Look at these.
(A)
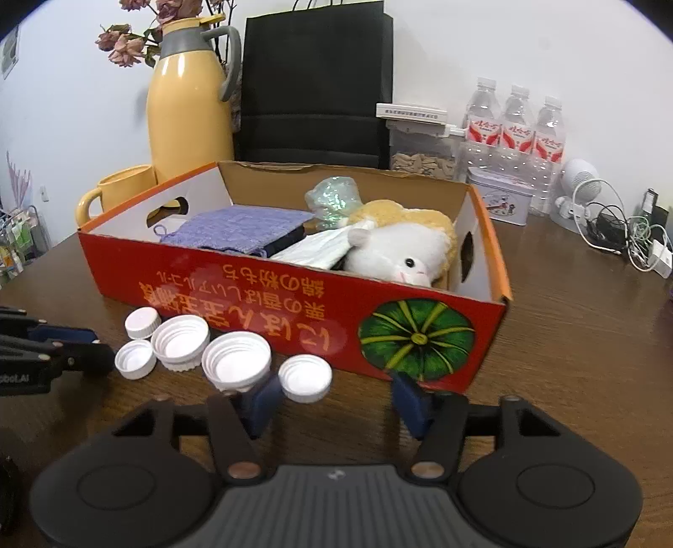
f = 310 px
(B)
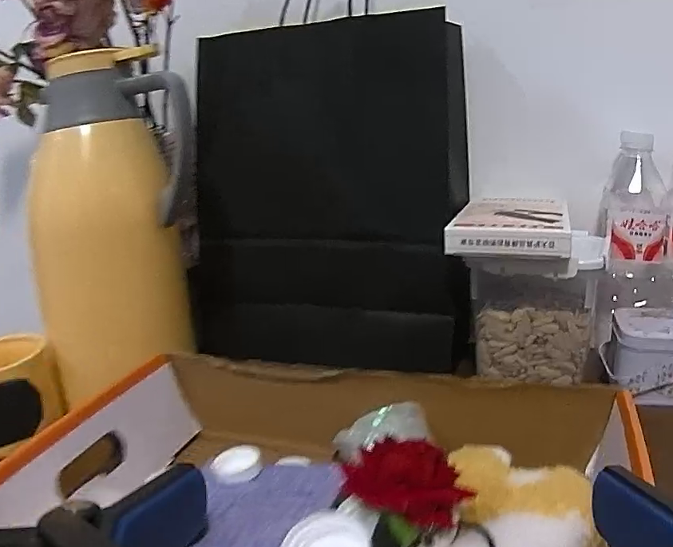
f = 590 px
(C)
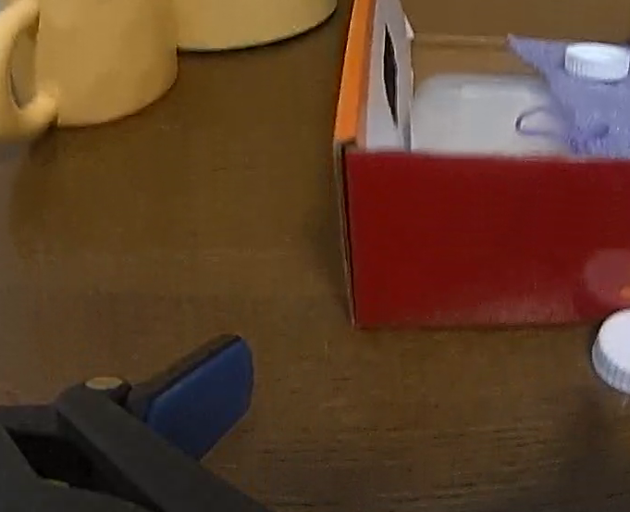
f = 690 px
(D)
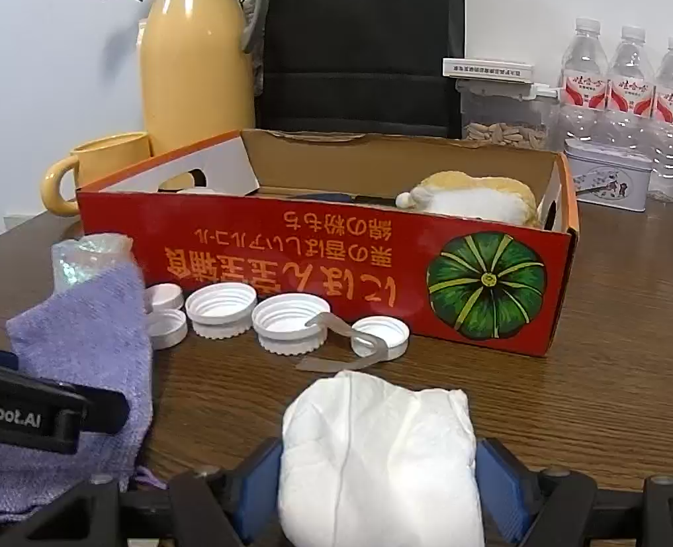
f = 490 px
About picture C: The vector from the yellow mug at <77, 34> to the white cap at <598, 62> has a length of 24.3 centimetres.
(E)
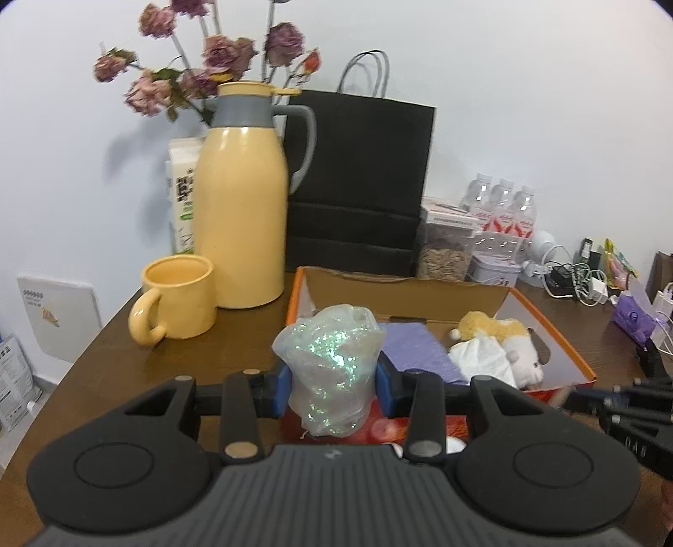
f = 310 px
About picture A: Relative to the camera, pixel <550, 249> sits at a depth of 35.6 centimetres.
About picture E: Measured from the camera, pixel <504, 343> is 33.1 centimetres away.
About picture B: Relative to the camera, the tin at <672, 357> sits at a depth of 42.7 centimetres.
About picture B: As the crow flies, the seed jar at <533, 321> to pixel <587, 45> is 28.3 centimetres.
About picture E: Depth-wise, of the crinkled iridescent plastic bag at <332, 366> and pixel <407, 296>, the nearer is the crinkled iridescent plastic bag at <332, 366>.
